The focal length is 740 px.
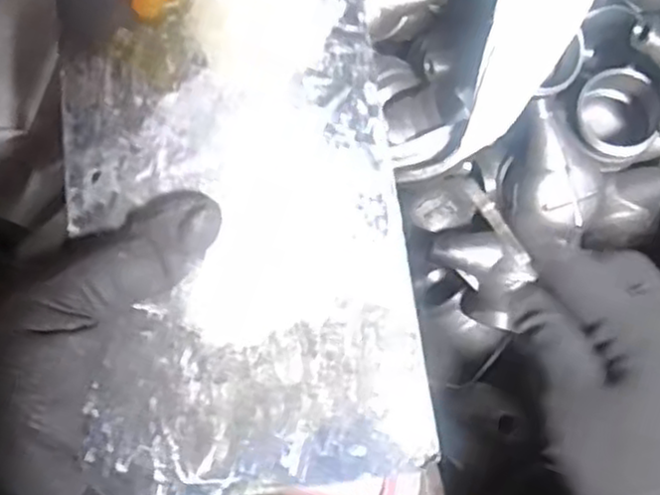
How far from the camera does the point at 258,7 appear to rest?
0.915 feet

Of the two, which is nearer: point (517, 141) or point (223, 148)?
point (223, 148)

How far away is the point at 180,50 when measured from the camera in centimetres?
28.2

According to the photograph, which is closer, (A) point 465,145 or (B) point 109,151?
(B) point 109,151

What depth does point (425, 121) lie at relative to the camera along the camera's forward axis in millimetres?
659

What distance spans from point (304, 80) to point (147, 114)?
60mm

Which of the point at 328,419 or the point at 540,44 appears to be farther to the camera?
the point at 540,44

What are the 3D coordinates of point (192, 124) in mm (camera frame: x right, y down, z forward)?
(-50, -44, 273)

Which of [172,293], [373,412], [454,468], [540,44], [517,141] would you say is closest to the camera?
[373,412]

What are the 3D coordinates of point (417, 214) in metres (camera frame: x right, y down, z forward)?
(0.084, -0.031, 0.711)

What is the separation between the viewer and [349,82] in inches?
10.38

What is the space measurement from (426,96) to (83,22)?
41.9cm

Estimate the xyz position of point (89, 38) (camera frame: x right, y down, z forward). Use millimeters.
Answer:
(-92, -80, 291)

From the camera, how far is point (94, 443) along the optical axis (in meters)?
0.25

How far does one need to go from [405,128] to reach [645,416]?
0.43 meters

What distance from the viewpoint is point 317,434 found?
235mm

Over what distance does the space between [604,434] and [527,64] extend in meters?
0.36

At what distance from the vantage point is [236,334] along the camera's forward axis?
249 millimetres

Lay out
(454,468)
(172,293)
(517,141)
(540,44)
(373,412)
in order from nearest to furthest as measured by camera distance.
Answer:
(373,412), (172,293), (540,44), (454,468), (517,141)

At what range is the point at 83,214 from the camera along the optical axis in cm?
27.6

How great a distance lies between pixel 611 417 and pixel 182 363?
0.15m

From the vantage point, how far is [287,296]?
248mm

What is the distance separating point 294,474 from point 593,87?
1.813 feet
